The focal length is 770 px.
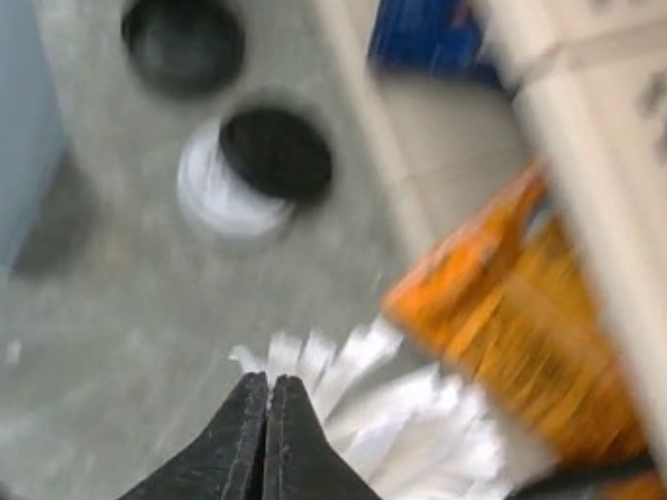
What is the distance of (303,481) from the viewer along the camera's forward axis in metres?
0.09

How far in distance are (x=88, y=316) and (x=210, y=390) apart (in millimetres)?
99

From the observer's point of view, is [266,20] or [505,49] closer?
[505,49]

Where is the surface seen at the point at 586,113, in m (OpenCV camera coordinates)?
(0.120, -0.064, 0.372)

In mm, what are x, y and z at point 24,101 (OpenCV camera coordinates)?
(-170, -81, 417)

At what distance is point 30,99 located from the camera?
0.43 metres

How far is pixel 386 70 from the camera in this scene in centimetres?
57.9

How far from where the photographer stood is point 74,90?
0.56 metres

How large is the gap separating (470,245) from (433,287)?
1.49 inches

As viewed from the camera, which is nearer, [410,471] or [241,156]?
[410,471]

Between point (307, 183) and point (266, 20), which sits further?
point (266, 20)

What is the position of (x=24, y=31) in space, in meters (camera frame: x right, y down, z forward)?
(-0.155, -0.109, 0.381)

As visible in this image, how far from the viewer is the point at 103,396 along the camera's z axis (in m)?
0.51

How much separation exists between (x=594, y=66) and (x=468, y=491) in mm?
211

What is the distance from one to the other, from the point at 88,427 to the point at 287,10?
35.0cm

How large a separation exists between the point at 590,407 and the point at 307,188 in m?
0.25

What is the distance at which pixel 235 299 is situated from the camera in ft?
1.79

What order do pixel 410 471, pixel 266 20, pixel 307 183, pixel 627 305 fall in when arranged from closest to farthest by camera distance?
pixel 410 471 → pixel 627 305 → pixel 307 183 → pixel 266 20

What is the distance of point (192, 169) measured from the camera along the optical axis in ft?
1.77

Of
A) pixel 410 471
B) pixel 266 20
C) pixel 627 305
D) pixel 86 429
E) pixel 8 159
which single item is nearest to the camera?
pixel 410 471

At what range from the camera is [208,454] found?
100 mm

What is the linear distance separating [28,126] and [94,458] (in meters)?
0.22

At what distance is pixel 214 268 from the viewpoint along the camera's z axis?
548 millimetres
